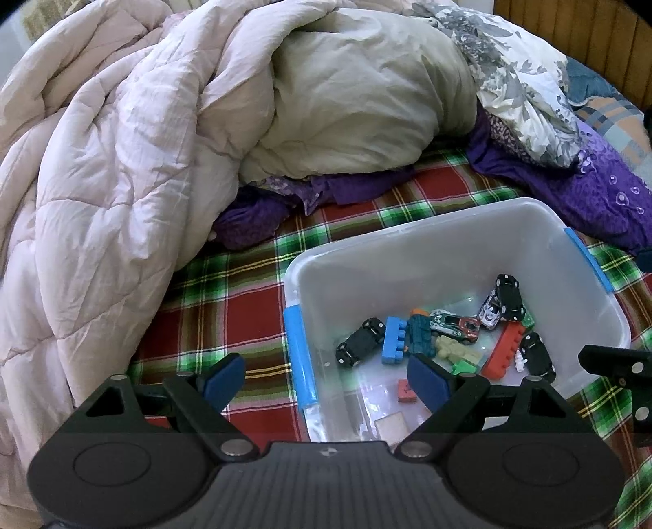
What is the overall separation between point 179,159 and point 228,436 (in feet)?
1.12

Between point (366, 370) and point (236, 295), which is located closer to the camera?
point (366, 370)

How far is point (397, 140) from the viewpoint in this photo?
40.3 cm

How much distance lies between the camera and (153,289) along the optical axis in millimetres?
344

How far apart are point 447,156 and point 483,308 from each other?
325mm

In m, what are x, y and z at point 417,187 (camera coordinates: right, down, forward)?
(0.154, -0.168, 0.471)

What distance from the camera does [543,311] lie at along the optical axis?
0.28 meters

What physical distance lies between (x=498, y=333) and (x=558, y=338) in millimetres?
79

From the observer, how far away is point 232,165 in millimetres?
397

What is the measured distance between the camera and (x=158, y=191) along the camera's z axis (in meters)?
0.30

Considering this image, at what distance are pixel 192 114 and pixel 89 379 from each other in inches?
13.95

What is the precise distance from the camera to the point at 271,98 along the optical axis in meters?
0.33

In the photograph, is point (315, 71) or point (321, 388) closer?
point (321, 388)

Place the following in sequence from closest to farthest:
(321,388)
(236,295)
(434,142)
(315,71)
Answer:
(321,388), (315,71), (236,295), (434,142)

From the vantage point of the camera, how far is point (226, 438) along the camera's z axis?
0.06m

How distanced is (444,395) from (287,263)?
0.36 metres

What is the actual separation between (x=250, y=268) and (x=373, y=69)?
1.117ft

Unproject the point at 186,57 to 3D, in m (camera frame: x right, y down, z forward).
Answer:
(-0.161, -0.267, 0.248)

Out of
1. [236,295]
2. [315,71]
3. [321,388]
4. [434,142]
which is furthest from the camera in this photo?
[434,142]

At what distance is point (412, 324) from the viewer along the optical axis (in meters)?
0.33

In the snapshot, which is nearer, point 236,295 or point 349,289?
point 349,289

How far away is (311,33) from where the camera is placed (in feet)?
0.98

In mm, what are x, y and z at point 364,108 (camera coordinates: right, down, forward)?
(51, -236, 345)
